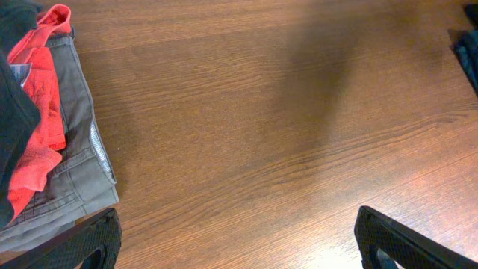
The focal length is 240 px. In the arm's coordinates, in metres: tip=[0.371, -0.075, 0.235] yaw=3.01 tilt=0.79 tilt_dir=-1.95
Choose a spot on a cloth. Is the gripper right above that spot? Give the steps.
Cloth: pixel (19, 110)
Where the gripper would land: (195, 213)
Gap right in the image ≈ -0.176 m
Gap up in the image ≈ 0.092 m
Image right, in the arm's axes = (cos(yaw), sin(yaw)) = (cos(3.01), sin(3.01)) = (-0.991, 0.131)
Image up, in the arm's axes = (-sin(yaw), cos(yaw)) = (-0.131, -0.991)
Move = gap right × image right + gap up × image up = -0.176 × (-0.991, 0.131) + 0.092 × (-0.131, -0.991) = (0.162, -0.114) m
Target = tip + move = (0.371, -0.075) + (0.162, -0.114) = (0.533, -0.189) m
Distance to move = √(0.162² + (-0.114)²) = 0.198 m
Lined up (within 0.02 m)? 0.198 ≥ 0.02, so no
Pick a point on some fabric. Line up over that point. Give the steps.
Fabric: pixel (40, 159)
Where the gripper would land: (195, 213)
Gap right in the image ≈ -0.157 m
Gap up in the image ≈ 0.051 m
Image right, in the arm's axes = (cos(yaw), sin(yaw)) = (cos(3.01), sin(3.01)) = (-0.991, 0.131)
Image up, in the arm's axes = (-sin(yaw), cos(yaw)) = (-0.131, -0.991)
Move = gap right × image right + gap up × image up = -0.157 × (-0.991, 0.131) + 0.051 × (-0.131, -0.991) = (0.149, -0.071) m
Target = tip + move = (0.371, -0.075) + (0.149, -0.071) = (0.520, -0.146) m
Distance to move = √(0.149² + (-0.071)²) = 0.165 m
Lined up to begin with (within 0.02 m)? 0.165 ≥ 0.02, so no
